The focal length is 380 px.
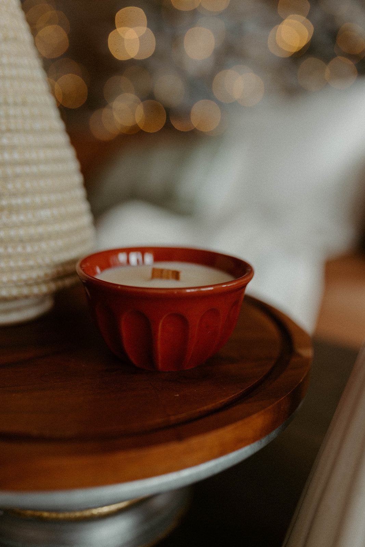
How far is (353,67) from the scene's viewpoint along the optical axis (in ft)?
4.54

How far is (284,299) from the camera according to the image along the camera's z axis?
2.47ft

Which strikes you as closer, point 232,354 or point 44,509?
point 44,509

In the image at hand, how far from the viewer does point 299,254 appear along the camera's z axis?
87 cm

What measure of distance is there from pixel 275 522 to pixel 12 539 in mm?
268

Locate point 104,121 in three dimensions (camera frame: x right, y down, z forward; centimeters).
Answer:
(-38, -73, 186)

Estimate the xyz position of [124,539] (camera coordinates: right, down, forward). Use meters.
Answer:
(-0.06, 0.25, 0.36)

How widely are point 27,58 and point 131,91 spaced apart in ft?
5.20

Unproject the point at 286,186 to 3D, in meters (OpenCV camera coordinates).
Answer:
(0.29, -0.25, 1.09)

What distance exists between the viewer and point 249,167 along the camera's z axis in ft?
3.78

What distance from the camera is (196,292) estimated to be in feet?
0.86

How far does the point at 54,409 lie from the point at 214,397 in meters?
0.11

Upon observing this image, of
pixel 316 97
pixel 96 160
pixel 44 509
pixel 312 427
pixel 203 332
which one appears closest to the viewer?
pixel 44 509

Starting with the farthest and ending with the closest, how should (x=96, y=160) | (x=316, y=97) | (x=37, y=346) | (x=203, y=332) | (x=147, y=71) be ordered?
1. (x=147, y=71)
2. (x=96, y=160)
3. (x=316, y=97)
4. (x=37, y=346)
5. (x=203, y=332)

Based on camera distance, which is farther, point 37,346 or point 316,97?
point 316,97

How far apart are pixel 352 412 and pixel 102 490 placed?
0.55 ft

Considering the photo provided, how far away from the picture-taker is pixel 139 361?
30 cm

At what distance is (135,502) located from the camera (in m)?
0.39

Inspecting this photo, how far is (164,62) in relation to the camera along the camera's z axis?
5.56ft

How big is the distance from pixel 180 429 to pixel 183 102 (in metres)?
1.73

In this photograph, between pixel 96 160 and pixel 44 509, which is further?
pixel 96 160

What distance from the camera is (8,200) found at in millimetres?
331

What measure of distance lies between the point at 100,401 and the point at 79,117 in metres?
1.87
